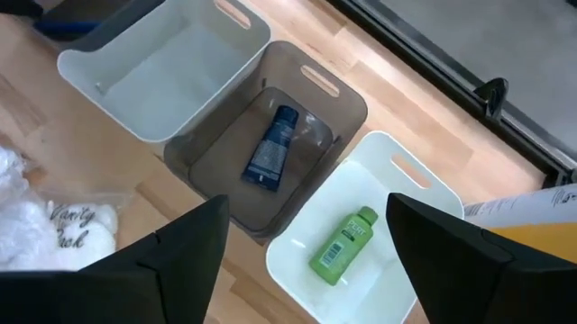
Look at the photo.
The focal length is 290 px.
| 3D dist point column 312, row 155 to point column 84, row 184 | 10.6 inches |
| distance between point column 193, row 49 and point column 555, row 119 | 85.5 inches |
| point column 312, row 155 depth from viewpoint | 15.3 inches |
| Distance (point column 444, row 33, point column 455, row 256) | 81.2 inches |
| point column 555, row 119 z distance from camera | 67.8 inches |
